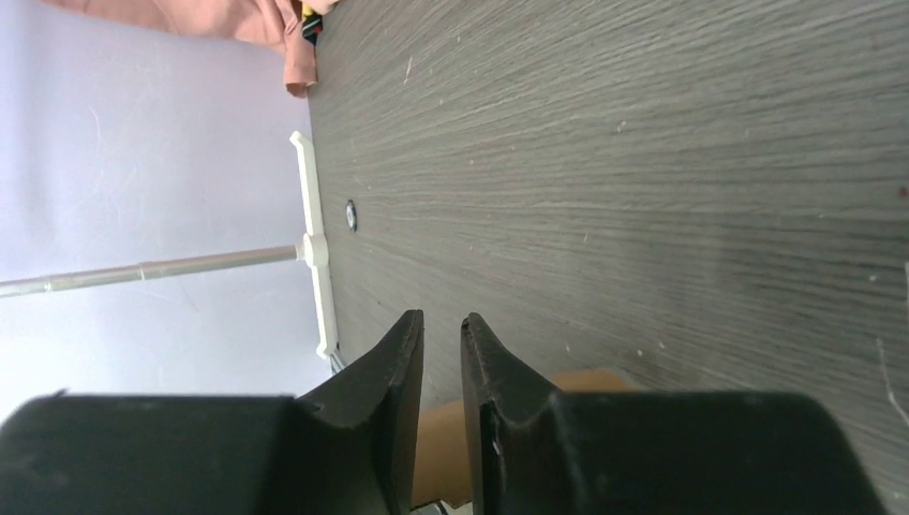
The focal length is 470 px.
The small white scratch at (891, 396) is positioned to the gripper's right.
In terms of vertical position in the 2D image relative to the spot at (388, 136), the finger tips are further down.
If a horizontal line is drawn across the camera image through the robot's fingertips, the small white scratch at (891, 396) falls below it.
